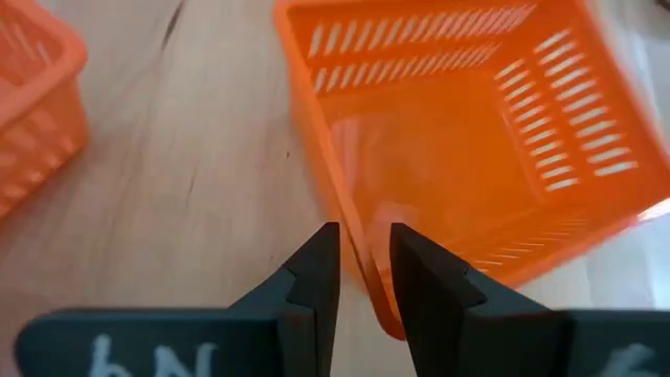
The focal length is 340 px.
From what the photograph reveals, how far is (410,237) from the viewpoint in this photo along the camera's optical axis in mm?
96

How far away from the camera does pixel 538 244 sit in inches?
5.67

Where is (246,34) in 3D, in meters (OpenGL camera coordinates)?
(-0.045, 0.081, -0.175)

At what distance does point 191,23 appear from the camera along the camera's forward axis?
168 millimetres

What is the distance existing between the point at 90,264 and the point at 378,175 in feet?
0.421

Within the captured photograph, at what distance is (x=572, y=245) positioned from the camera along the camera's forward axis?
12.9 centimetres

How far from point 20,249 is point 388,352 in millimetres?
149

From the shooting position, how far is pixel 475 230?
0.594ft

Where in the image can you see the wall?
(361, 257)

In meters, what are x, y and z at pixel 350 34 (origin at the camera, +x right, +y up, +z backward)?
(0.007, 0.065, -0.141)

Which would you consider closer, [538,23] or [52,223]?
[52,223]

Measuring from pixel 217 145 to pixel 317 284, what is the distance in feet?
0.347

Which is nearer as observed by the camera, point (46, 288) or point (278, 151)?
point (46, 288)

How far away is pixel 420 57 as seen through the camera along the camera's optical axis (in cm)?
17.5

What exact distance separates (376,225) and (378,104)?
0.219ft

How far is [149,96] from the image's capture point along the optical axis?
0.150 metres

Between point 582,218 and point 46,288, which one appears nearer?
point 46,288

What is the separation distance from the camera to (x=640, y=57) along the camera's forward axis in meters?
0.270
